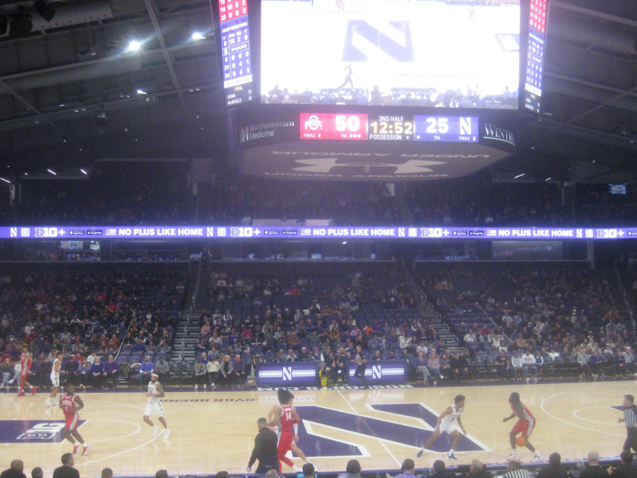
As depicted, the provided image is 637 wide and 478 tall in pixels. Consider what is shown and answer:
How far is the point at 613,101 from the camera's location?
2325cm

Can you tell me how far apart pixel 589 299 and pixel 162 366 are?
20.0 m

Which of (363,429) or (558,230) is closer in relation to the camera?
(363,429)

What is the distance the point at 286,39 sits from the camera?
50.5ft

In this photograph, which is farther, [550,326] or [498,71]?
[550,326]

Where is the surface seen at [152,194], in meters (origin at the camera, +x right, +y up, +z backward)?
(-8.63, 2.32, -32.50)

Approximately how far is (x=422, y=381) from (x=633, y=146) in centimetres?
1618

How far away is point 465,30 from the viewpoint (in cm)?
1583

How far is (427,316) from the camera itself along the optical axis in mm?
27838

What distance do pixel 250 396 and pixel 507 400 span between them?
295 inches

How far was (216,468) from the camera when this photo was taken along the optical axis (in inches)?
423

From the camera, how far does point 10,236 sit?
27416mm

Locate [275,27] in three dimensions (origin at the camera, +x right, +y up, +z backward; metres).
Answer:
(-1.06, 5.20, -15.30)

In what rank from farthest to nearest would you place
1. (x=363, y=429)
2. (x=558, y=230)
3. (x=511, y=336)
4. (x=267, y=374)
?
(x=558, y=230), (x=511, y=336), (x=267, y=374), (x=363, y=429)

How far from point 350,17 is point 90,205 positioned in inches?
809

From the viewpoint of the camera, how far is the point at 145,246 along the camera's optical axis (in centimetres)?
3219

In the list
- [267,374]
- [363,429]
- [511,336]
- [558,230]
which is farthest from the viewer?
[558,230]

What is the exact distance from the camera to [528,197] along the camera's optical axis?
3493 centimetres

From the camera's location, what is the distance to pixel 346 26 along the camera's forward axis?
612 inches

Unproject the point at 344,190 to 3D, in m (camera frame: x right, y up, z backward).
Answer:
(1.38, 2.59, -33.52)

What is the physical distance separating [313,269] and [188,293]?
6.65 m

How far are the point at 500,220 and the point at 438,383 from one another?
1367cm

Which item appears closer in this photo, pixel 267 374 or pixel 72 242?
pixel 267 374
